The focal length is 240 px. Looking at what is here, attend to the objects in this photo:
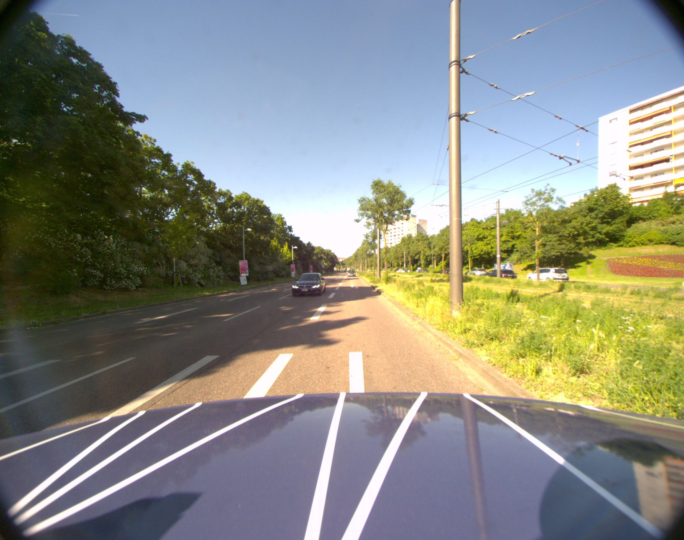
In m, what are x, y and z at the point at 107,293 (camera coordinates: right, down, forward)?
(-13.75, 1.23, 14.01)

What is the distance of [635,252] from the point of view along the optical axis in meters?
32.7

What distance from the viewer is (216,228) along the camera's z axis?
110 ft

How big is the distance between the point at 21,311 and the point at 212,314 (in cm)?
737

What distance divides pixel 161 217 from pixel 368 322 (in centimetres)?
2144

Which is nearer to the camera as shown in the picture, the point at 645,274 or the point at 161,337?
the point at 161,337

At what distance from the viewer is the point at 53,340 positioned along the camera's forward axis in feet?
21.8

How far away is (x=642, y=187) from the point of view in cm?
5865

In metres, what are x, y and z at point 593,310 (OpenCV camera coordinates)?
(7.44, 1.13, 7.14)

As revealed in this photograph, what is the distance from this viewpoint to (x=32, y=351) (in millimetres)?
5726

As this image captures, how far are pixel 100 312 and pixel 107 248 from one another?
6.92 meters

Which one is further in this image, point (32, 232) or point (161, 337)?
point (32, 232)

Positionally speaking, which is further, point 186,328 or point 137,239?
point 137,239

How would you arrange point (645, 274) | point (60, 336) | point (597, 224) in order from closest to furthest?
point (60, 336)
point (645, 274)
point (597, 224)

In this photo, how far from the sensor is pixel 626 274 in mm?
27694

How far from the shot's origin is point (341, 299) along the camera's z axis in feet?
45.5

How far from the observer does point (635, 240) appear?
33744mm

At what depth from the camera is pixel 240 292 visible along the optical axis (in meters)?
21.3

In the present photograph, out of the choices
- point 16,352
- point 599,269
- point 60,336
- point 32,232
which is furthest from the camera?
point 599,269

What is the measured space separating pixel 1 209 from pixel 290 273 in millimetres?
40675

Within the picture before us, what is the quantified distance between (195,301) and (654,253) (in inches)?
2064

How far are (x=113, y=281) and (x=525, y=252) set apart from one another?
164 ft

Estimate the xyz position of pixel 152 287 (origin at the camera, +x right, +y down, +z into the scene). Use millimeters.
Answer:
(-13374, 1028, 16800)
